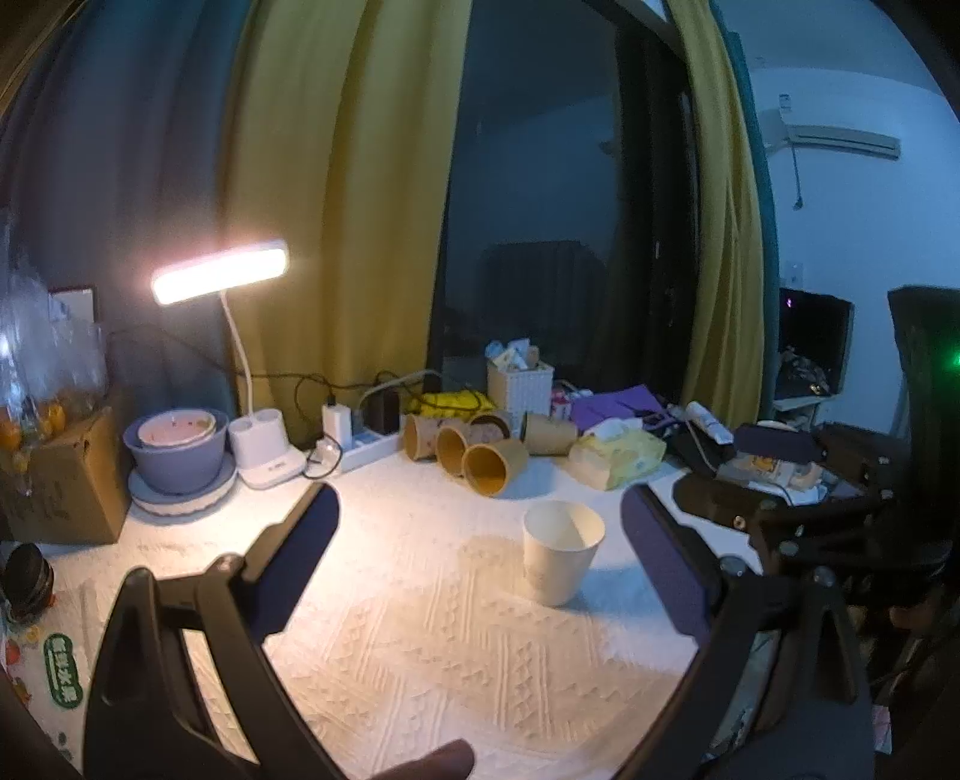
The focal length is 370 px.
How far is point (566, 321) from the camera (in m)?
1.088
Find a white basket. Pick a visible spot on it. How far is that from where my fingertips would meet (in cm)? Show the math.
Where the fingertips would meet: at (476, 485), depth ≈ 13.1 cm
White basket: at (518, 393), depth ≈ 65.4 cm
Ahead = object depth - fingertip depth = 65.4 - 13.1 = 52.3 cm
Right of the fingertips ≈ 7.3 cm
Down from the fingertips ≈ -2.7 cm
Total distance = √(ahead² + right² + down²) = √(52.3² + 7.3² + (-2.7)²) = 52.9 cm
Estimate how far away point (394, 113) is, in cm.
43.3
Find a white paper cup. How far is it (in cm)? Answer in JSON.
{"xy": [561, 531], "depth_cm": 32.6}
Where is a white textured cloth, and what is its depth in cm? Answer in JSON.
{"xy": [411, 643], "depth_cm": 24.5}
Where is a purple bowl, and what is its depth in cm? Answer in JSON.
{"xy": [181, 470], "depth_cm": 33.6}
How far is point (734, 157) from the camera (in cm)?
86.0
